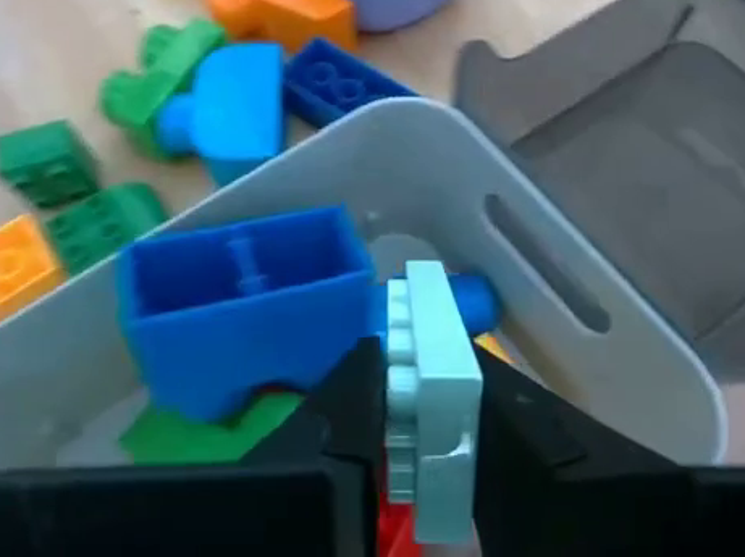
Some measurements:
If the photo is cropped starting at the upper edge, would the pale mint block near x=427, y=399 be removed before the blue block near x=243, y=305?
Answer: No.
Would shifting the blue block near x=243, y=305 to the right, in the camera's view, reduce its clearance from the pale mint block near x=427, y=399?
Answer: Yes.
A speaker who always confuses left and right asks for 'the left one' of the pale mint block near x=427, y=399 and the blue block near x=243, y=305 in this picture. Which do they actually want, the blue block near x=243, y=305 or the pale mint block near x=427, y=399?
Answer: The pale mint block.
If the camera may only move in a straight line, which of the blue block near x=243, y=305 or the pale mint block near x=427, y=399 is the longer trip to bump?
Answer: The blue block.
